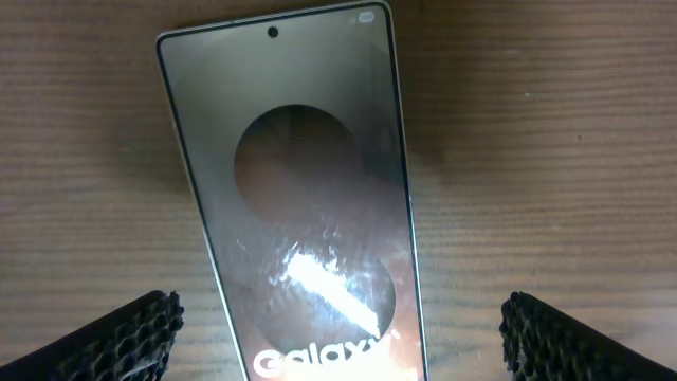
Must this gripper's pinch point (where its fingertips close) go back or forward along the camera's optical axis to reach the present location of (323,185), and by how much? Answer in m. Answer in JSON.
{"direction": "forward", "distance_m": 0.026}

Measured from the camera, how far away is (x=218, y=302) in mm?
140

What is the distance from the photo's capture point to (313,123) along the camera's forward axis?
0.115 metres

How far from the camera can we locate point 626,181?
14.1cm

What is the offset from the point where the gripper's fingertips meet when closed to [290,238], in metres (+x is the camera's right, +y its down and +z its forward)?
(-0.018, -0.016, 0.030)

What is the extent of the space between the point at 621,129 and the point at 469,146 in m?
0.062

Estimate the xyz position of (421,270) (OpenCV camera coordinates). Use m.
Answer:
(0.033, 0.033, 0.143)

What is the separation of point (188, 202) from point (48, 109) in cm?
5.5

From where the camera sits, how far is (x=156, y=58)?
0.115 m

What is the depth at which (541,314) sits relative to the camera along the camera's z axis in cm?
8.2

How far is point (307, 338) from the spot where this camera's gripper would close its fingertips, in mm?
52

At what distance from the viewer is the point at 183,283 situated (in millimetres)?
136

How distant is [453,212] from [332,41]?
7.9 centimetres

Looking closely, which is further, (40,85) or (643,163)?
(643,163)

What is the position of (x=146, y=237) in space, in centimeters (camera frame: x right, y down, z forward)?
(-7.4, 1.8, 13.0)

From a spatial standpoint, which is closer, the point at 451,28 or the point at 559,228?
the point at 451,28

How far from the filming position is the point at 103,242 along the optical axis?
0.130 meters

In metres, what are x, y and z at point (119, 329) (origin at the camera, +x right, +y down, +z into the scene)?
(-0.048, 0.030, 0.074)

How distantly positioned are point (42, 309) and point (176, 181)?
77 millimetres

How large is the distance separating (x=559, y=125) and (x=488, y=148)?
1.14 inches

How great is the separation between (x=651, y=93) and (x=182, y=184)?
18.2 cm

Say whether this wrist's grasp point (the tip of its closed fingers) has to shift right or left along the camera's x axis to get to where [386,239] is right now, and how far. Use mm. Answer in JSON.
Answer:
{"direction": "right", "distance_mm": 18}

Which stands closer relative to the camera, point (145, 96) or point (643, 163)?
point (145, 96)

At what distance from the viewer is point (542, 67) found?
4.95 inches

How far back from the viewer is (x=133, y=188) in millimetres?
125
